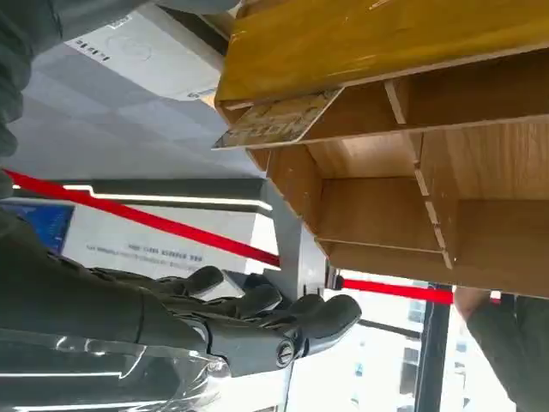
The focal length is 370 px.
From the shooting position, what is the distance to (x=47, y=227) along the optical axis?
16.224 ft

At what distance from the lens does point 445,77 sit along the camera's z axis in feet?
0.558

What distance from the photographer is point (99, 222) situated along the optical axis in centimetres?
443.3

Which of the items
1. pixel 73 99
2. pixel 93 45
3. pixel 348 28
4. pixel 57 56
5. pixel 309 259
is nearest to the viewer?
pixel 348 28

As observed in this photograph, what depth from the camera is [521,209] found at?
24.1 centimetres

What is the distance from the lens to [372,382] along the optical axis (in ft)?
11.049

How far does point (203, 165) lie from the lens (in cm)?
328.1

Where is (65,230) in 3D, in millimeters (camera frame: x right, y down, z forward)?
(-2727, 319, 4731)

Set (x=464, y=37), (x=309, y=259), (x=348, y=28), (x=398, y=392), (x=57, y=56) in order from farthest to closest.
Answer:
1. (x=398, y=392)
2. (x=57, y=56)
3. (x=309, y=259)
4. (x=348, y=28)
5. (x=464, y=37)

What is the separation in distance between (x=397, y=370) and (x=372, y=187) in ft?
11.416

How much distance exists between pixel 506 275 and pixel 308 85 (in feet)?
0.570

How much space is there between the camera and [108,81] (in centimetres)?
203.4

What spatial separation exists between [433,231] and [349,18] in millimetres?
145

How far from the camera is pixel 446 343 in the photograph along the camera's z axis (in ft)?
9.716

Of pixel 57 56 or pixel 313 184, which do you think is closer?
pixel 313 184

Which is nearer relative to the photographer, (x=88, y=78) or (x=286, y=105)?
(x=286, y=105)

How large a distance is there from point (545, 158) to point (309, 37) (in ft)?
0.488

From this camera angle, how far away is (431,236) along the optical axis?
0.246 metres

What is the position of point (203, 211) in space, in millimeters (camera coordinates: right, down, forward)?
(-712, 56, 3707)

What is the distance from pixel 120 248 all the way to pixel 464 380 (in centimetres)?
355.5

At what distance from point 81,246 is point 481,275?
495.9 centimetres

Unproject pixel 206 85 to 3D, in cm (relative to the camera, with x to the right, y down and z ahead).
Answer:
(-5.0, -8.9, 27.2)

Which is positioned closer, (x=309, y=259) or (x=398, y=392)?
(x=309, y=259)
